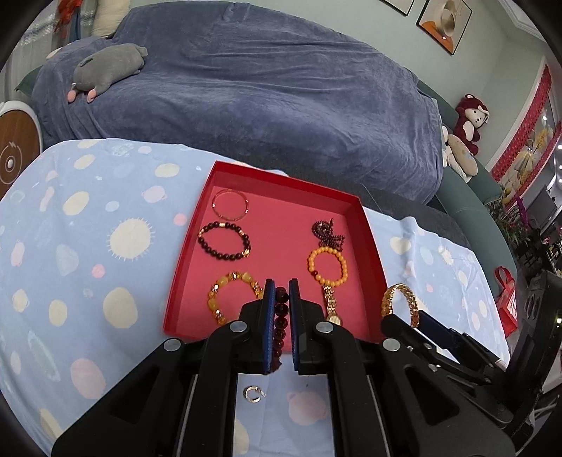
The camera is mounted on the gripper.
Tell me the distance between the camera and the spot at pixel column 261, row 377.
[A] 23 inches
[B] 11 inches
[C] 7 inches
[D] 16 inches
C
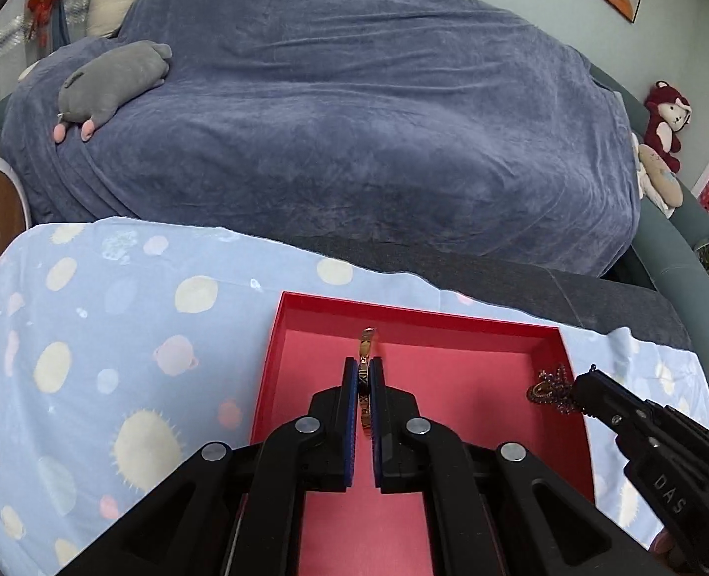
Tell me the distance between the camera and the spot at pixel column 389, row 307.
[A] 5 inches
[B] 15 inches
[C] 8 inches
[D] 3 inches
C
